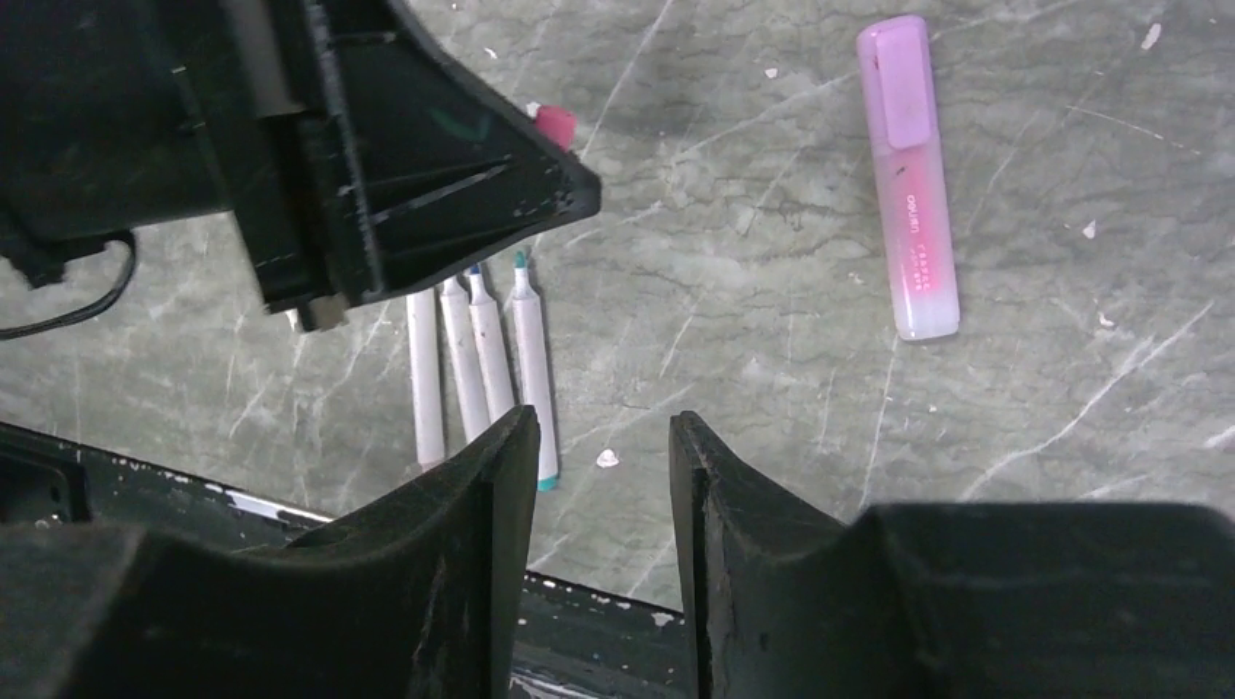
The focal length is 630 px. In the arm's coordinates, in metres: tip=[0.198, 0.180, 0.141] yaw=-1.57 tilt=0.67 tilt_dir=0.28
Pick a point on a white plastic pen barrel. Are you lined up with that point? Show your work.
White plastic pen barrel: at (487, 316)
Spot straight below the gripper: (684, 320)
Gap right in the image: about -0.089 m
Gap up in the image: about 0.000 m
Image right, in the arm's axes = (cos(yaw), sin(yaw)) = (cos(-1.57), sin(-1.57)) = (0.001, -1.000)
Image up, in the arm's axes = (-sin(yaw), cos(yaw)) = (1.000, 0.001)
Move = gap right * image right + gap up * image up = -0.089 * (0.001, -1.000) + 0.000 * (1.000, 0.001) = (0.000, 0.089) m
Target = tip + move = (0.198, 0.180) + (0.000, 0.089) = (0.198, 0.269) m
Distance to move = sqrt(0.000^2 + 0.089^2) = 0.089 m
Lined up (within 0.02 m)? 0.089 >= 0.02, so no
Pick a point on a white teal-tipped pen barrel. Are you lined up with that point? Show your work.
White teal-tipped pen barrel: at (529, 316)
Spot straight below the gripper: (684, 320)
Gap right in the image: about -0.070 m
Gap up in the image: about 0.000 m
Image right, in the arm's axes = (cos(yaw), sin(yaw)) = (cos(-1.57), sin(-1.57)) = (0.001, -1.000)
Image up, in the arm's axes = (-sin(yaw), cos(yaw)) = (1.000, 0.001)
Move = gap right * image right + gap up * image up = -0.070 * (0.001, -1.000) + 0.000 * (1.000, 0.001) = (0.000, 0.070) m
Target = tip + move = (0.198, 0.180) + (0.000, 0.070) = (0.198, 0.250) m
Distance to move = sqrt(0.000^2 + 0.070^2) = 0.070 m
Lined up (within 0.02 m)? 0.070 >= 0.02, so no
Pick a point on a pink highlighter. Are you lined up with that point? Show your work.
Pink highlighter: at (893, 54)
Spot straight below the gripper: (684, 320)
Gap right in the image: about 0.075 m
Gap up in the image: about 0.101 m
Image right, in the arm's axes = (cos(yaw), sin(yaw)) = (cos(-1.57), sin(-1.57)) = (0.001, -1.000)
Image up, in the arm's axes = (-sin(yaw), cos(yaw)) = (1.000, 0.001)
Move = gap right * image right + gap up * image up = 0.075 * (0.001, -1.000) + 0.101 * (1.000, 0.001) = (0.101, -0.075) m
Target = tip + move = (0.198, 0.180) + (0.101, -0.075) = (0.299, 0.105) m
Distance to move = sqrt(0.101^2 + (-0.075)^2) = 0.126 m
Lined up (within 0.02 m)? 0.126 >= 0.02, so no
